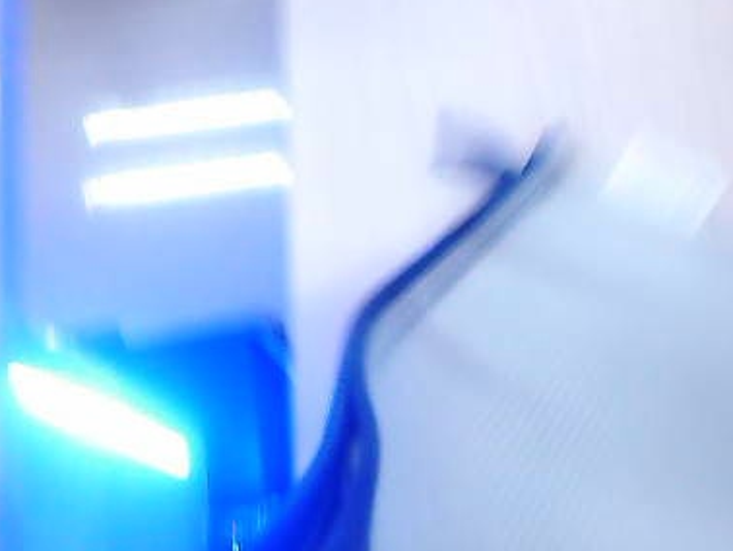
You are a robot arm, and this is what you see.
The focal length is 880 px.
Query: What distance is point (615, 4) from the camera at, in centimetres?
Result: The depth is 36.3 centimetres.
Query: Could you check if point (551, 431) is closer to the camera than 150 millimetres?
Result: Nope
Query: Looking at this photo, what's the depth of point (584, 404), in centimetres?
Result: I'd say 31.5 centimetres.
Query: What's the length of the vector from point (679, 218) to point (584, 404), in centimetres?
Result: It comes to 8.1 centimetres.
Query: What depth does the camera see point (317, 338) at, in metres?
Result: Maybe 0.344 metres.
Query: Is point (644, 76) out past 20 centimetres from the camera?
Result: Yep
